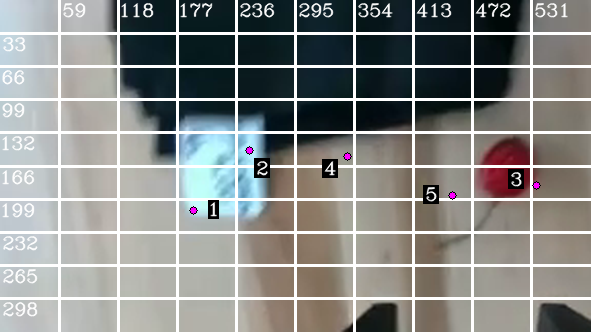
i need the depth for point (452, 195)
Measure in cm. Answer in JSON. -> {"answer_cm": 25}
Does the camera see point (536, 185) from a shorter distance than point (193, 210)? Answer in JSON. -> {"answer": true}
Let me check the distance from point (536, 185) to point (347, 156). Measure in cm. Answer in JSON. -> {"answer_cm": 8}
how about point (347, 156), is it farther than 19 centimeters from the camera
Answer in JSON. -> {"answer": true}
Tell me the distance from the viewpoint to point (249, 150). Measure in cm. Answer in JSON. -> {"answer_cm": 28}
